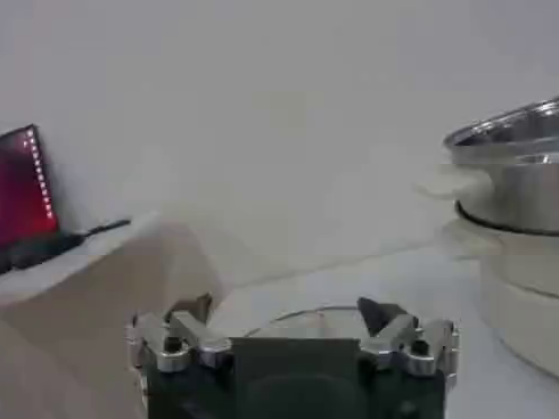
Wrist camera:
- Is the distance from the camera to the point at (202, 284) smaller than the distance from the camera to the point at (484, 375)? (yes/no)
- no
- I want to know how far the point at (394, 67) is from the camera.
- about 64.9 cm
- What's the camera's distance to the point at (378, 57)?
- about 64.9 cm
